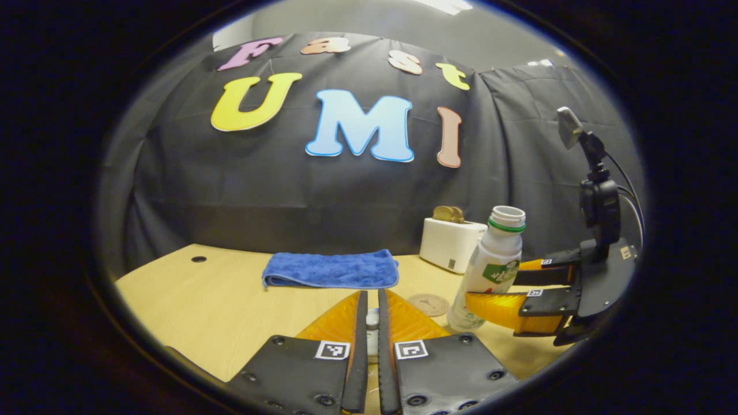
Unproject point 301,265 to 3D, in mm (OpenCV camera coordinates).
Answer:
(-191, 163, 452)

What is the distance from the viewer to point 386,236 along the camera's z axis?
2.221 ft

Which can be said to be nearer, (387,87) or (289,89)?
(289,89)

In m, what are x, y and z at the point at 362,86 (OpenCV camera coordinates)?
(-0.045, -0.620, 0.643)

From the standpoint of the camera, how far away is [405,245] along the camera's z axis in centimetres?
70.1

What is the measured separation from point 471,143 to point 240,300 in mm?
1113

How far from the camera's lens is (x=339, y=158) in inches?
24.43

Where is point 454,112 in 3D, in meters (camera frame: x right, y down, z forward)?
(0.421, -0.584, 0.776)

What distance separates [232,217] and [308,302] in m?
0.445

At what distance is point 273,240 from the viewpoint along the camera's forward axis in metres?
0.573

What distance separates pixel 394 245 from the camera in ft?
2.257

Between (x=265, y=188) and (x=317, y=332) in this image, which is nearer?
(x=317, y=332)

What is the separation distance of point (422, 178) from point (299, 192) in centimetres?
46.3

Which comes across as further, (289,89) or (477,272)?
(289,89)

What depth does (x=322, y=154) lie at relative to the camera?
1.968ft

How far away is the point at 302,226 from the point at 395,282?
1.185 ft

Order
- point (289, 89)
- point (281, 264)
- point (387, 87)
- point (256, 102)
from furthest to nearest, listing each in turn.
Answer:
point (387, 87) > point (289, 89) > point (256, 102) > point (281, 264)

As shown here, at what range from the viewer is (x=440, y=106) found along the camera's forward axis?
0.751 m

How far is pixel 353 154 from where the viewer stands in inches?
24.95

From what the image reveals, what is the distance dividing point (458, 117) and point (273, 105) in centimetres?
86.7

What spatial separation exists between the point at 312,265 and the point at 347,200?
277mm

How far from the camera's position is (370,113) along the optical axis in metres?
0.649

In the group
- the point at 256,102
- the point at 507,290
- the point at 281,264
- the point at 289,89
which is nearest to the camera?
the point at 507,290
